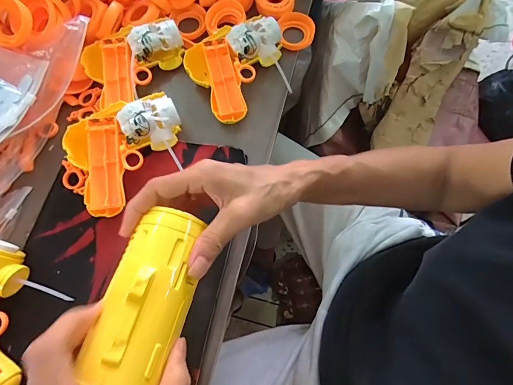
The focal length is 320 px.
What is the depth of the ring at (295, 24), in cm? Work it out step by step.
Edge pixels: (295, 11), (295, 51)
True size ≈ 5.9 cm
Size in the image = 51 − 11 = 40 px
Distance from the camera = focal length × true size / size in the image = 320 × 5.9 / 40 = 47.2 cm
